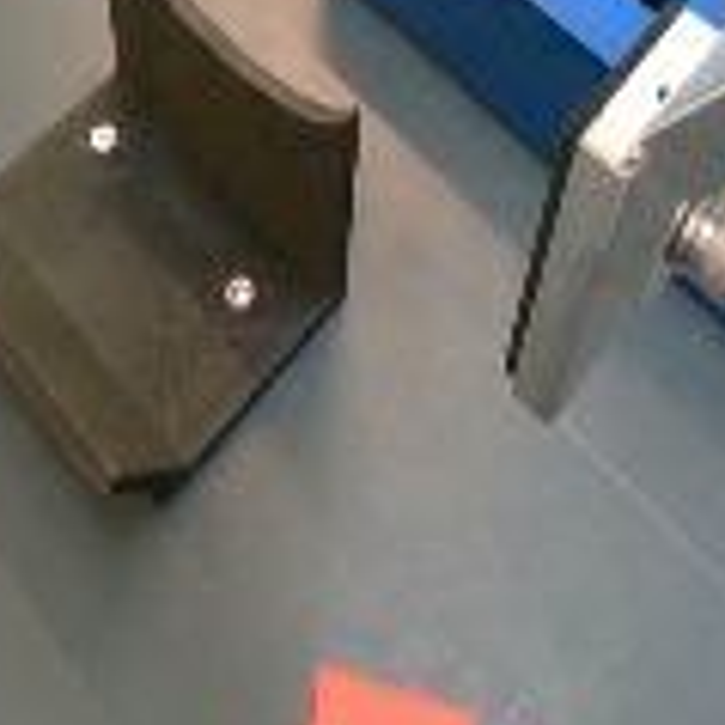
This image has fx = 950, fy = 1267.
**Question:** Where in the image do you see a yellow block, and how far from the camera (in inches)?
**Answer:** I don't see a yellow block.

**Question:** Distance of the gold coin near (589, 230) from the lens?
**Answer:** There isn't a gold coin in this view.

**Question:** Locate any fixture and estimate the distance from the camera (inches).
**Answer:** (137, 265), 13.2 inches

